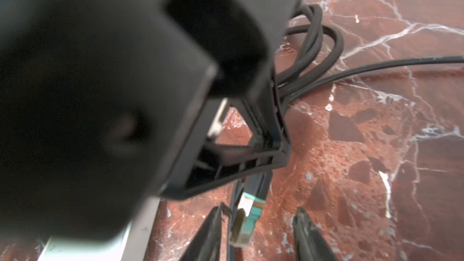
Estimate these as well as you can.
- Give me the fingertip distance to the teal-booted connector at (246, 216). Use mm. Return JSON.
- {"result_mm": 5}
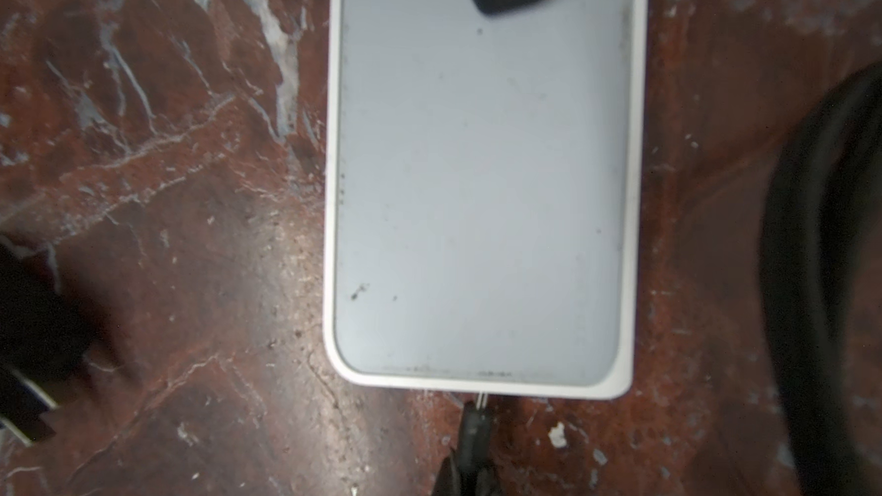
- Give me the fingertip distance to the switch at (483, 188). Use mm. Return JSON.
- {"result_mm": 73}
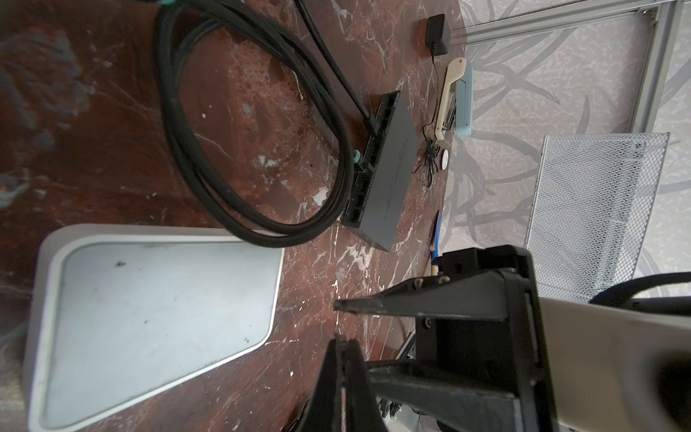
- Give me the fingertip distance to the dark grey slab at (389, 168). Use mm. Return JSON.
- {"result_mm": 221}
